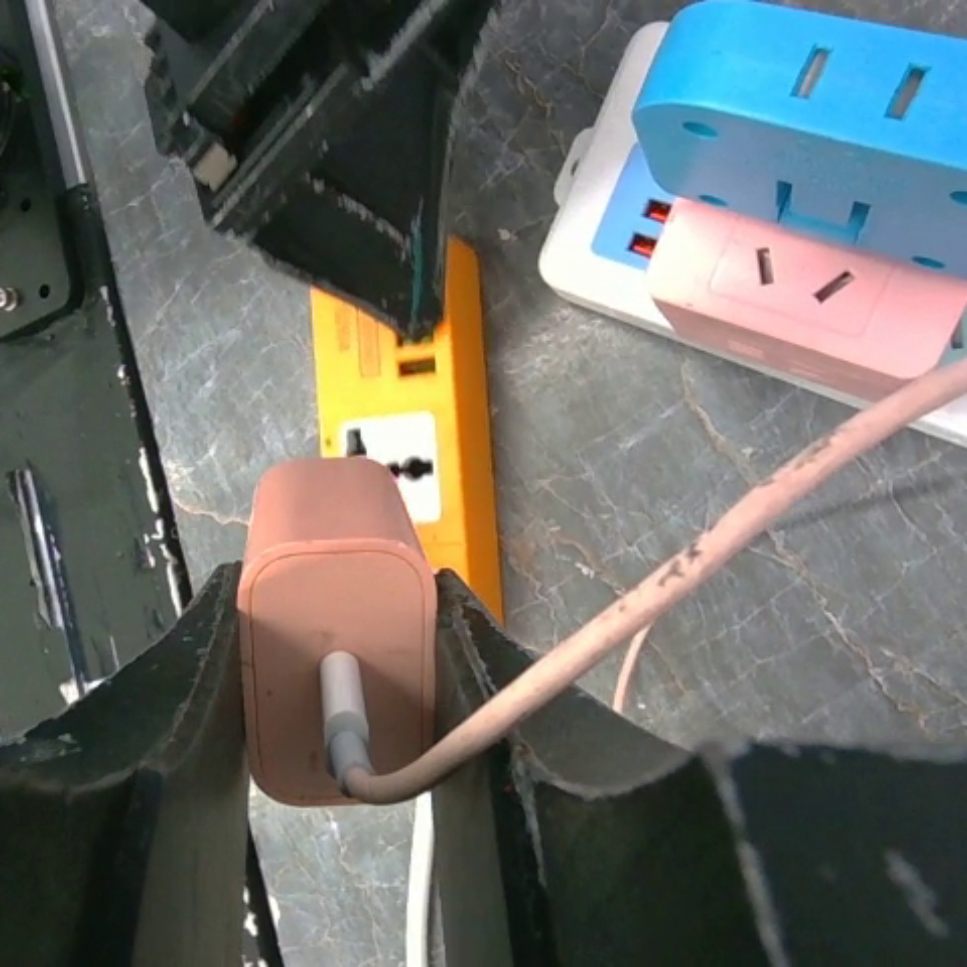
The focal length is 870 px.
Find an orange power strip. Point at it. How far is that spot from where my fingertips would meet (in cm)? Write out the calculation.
Where the fingertips would meet: pixel (345, 584), depth ≈ 15.0 cm
Orange power strip: pixel (403, 391), depth ≈ 27.5 cm
Forward = object depth - fingertip depth = 27.5 - 15.0 = 12.5 cm
Right of the fingertips ≈ 1.7 cm
Down from the fingertips ≈ -4.7 cm
Straight-line distance = √(forward² + right² + down²) = √(12.5² + 1.7² + (-4.7)²) = 13.5 cm
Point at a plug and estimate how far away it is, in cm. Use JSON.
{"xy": [837, 313], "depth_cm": 17.2}
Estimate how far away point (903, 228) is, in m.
0.144
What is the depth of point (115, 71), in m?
0.365
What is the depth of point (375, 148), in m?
0.218
